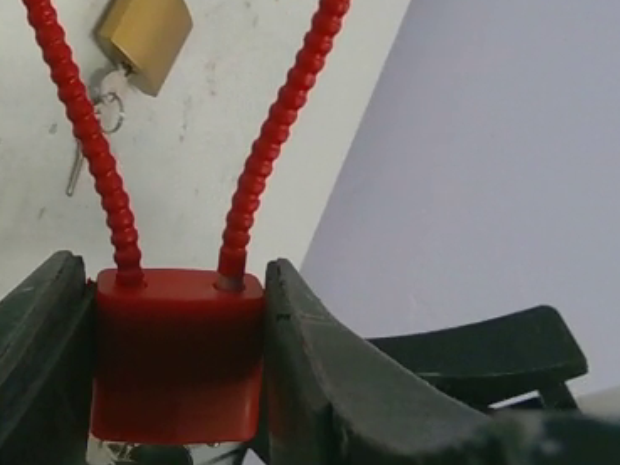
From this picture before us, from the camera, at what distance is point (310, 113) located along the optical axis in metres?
0.634

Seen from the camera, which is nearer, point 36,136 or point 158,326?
point 158,326

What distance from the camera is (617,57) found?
0.792 m

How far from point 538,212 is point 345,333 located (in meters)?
0.723

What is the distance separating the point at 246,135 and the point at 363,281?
0.335m

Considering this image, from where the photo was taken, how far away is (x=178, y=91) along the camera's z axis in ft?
1.354

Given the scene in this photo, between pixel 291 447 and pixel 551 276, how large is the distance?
730mm

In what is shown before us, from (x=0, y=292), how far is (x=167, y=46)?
145mm

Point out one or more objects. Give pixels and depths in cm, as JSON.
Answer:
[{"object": "red padlock", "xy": [178, 348], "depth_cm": 13.6}]

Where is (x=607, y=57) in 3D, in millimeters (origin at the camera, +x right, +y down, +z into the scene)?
(304, -182, 794)

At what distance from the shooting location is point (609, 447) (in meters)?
0.035

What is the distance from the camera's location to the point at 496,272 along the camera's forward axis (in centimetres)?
79.0

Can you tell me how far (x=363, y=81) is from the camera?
0.741m

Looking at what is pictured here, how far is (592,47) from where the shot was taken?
0.799 metres

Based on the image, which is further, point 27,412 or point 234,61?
point 234,61

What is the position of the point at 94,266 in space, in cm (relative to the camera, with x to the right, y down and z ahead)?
(-12.2, 1.9, 40.0)

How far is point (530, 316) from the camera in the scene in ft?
0.794

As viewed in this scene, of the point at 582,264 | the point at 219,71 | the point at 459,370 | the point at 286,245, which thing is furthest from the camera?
the point at 582,264
